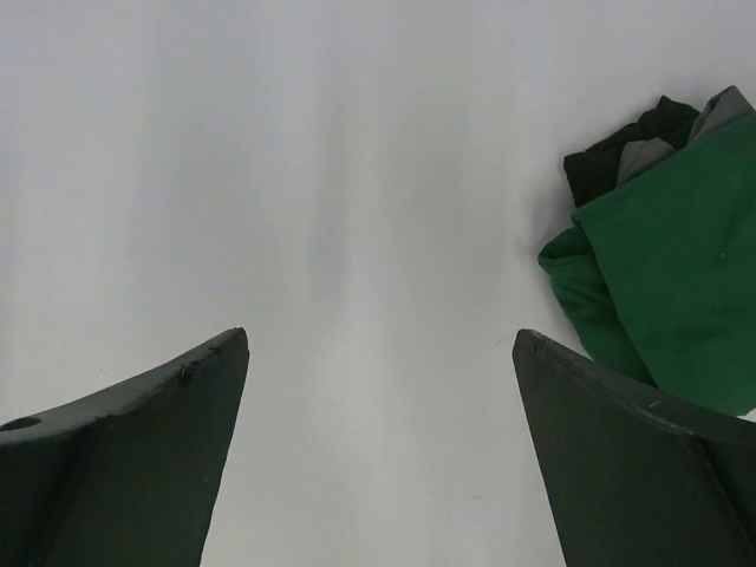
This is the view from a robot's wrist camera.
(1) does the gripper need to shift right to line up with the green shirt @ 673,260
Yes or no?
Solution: yes
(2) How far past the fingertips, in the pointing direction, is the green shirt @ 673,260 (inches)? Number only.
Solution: 5.5
